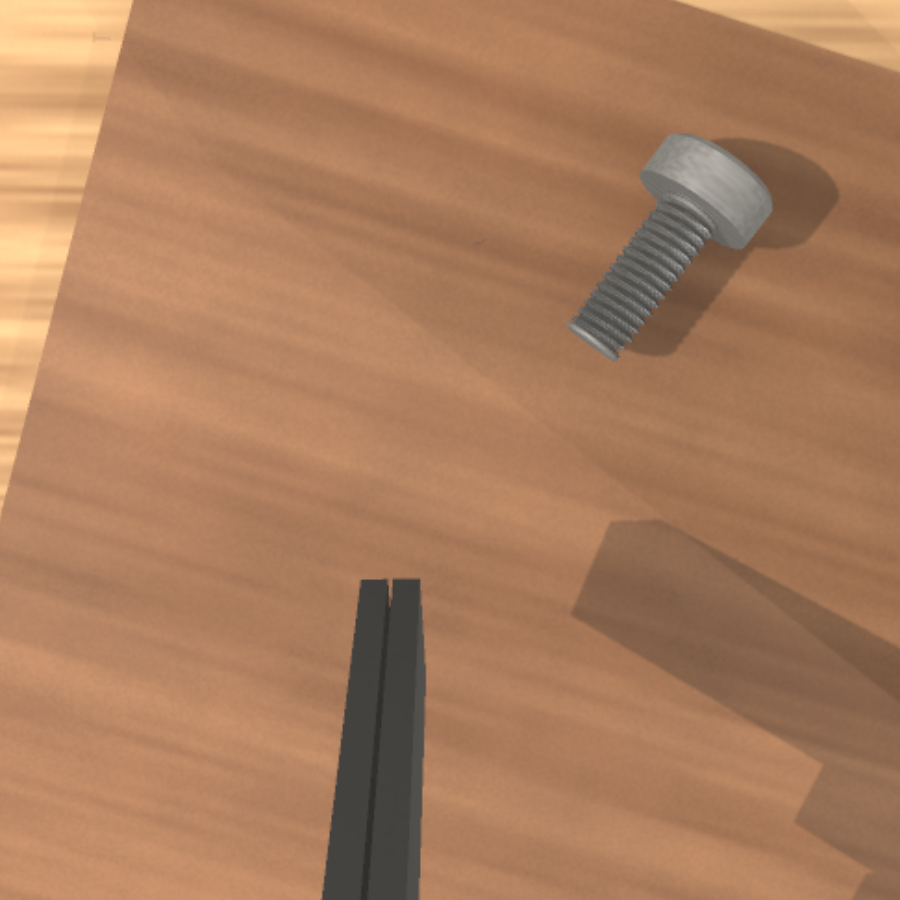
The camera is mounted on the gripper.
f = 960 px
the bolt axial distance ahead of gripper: 1.7 inches
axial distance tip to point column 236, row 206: 2.3 inches
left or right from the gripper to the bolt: right
